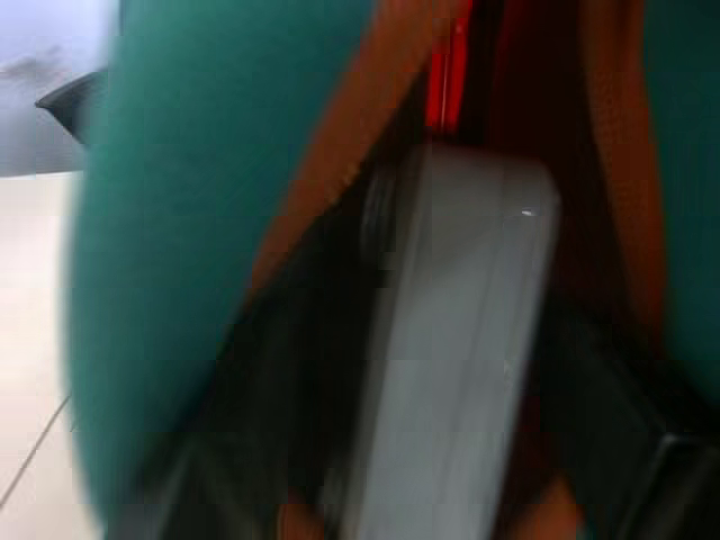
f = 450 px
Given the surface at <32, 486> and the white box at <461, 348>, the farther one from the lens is the surface at <32, 486>.
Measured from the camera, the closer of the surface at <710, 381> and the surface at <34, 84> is the surface at <710, 381>.
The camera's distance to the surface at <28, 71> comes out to 78.6 cm.
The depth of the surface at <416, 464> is 7.4 cm.
